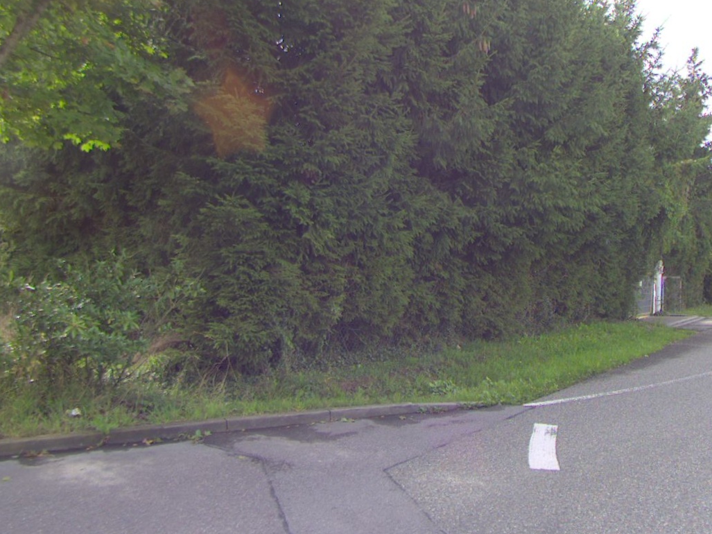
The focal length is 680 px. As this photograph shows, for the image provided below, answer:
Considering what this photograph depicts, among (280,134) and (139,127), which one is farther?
(139,127)

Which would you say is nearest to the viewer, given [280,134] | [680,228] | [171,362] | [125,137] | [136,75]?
[136,75]

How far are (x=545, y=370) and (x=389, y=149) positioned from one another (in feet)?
11.6

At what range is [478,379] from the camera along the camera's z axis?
9.07 metres

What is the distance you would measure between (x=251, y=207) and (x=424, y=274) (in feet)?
12.6

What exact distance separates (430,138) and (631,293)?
37.5ft

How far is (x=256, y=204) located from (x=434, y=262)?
351 centimetres

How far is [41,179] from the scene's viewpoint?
36.9 feet

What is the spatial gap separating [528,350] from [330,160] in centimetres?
526

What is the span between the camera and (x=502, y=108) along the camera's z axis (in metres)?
10.3

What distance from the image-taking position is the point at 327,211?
306 inches

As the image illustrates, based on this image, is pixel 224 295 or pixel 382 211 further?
pixel 382 211

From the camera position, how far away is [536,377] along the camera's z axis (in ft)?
28.3

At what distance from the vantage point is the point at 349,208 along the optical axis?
799 cm

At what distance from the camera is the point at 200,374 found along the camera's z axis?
7.61m

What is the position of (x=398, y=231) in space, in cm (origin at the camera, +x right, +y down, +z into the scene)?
(56, -43, 877)

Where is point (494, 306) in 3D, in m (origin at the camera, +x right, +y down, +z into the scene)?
(2.39, 0.66, 11.70)

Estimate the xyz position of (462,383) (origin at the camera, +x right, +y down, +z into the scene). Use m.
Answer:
(1.37, 1.44, 8.73)

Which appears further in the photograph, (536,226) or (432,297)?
(536,226)

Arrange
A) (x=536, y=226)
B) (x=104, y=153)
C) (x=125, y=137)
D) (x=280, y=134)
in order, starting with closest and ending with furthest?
(x=280, y=134) → (x=125, y=137) → (x=104, y=153) → (x=536, y=226)

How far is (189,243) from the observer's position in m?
8.01

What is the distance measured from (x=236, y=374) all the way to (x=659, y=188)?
12.8 metres

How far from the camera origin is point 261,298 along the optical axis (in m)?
7.41
